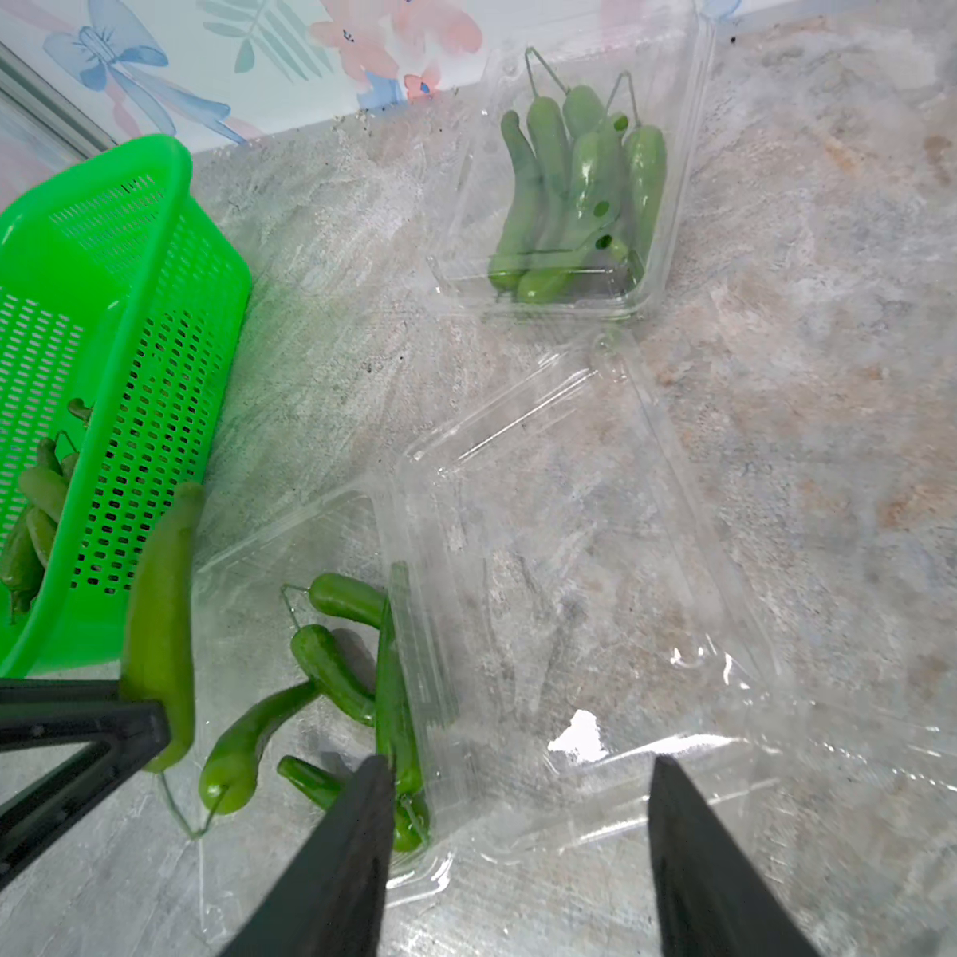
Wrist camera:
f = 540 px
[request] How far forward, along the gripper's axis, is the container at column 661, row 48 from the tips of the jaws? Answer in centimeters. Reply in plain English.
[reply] The axial distance from the jaws to the container at column 661, row 48 is 36.3cm.
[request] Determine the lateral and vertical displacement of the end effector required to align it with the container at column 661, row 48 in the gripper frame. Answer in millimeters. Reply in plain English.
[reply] To line the gripper up with the container at column 661, row 48 in its own frame, it should move 82mm right and 165mm up.
